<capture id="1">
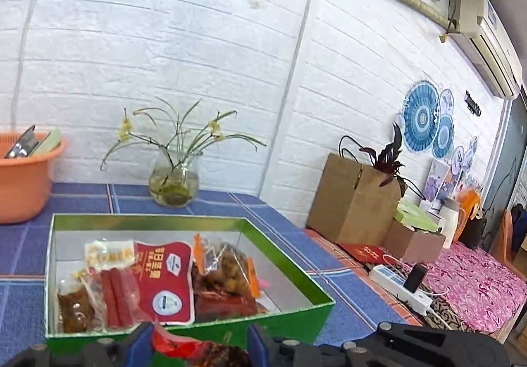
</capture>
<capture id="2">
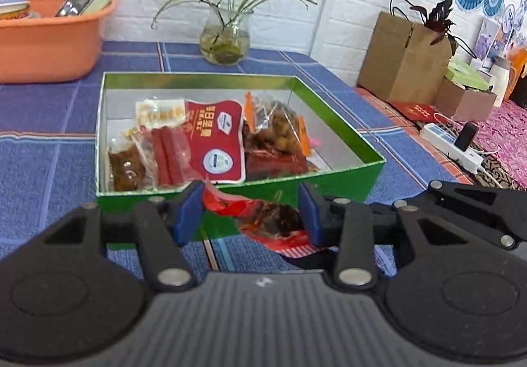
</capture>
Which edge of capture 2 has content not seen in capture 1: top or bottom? bottom
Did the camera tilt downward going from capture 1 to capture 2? yes
